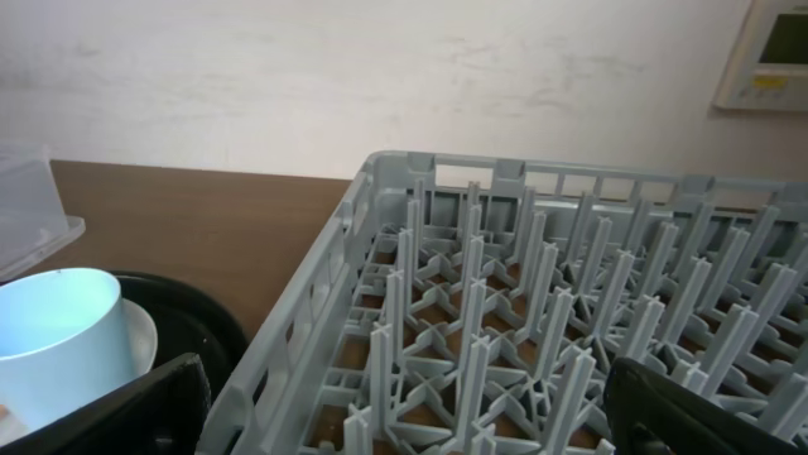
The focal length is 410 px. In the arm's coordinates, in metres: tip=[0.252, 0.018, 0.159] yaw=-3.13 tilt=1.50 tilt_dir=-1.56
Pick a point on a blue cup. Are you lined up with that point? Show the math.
Blue cup: at (66, 351)
Where the gripper would land if it went straight down: below the image
Offset right in the image ≈ -0.171 m
Offset up in the image ≈ 0.086 m
Image right, in the arm's axes = (cos(yaw), sin(yaw)) = (cos(-3.13), sin(-3.13)) = (-1.000, -0.012)
Image up, in the arm's axes = (-sin(yaw), cos(yaw)) = (0.012, -1.000)
Move = offset right · image right + offset up · image up = -0.171 · (-1.000, -0.012) + 0.086 · (0.012, -1.000) = (0.172, -0.084) m
Target = tip + move = (0.252, 0.018) + (0.172, -0.084) = (0.424, -0.066) m
Length of the move = √(0.172² + (-0.084)²) = 0.191 m
Lined up (within 0.02 m)? 0.191 ≥ 0.02, so no
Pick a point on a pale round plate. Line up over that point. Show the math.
Pale round plate: at (142, 326)
Where the gripper would land if it went straight down: below the image
Offset right in the image ≈ -0.195 m
Offset up in the image ≈ 0.168 m
Image right, in the arm's axes = (cos(yaw), sin(yaw)) = (cos(-3.13), sin(-3.13)) = (-1.000, -0.012)
Image up, in the arm's axes = (-sin(yaw), cos(yaw)) = (0.012, -1.000)
Move = offset right · image right + offset up · image up = -0.195 · (-1.000, -0.012) + 0.168 · (0.012, -1.000) = (0.197, -0.166) m
Target = tip + move = (0.252, 0.018) + (0.197, -0.166) = (0.449, -0.148) m
Length of the move = √(0.197² + (-0.166)²) = 0.258 m
Already lined up (within 0.02 m)? 0.258 ≥ 0.02, so no
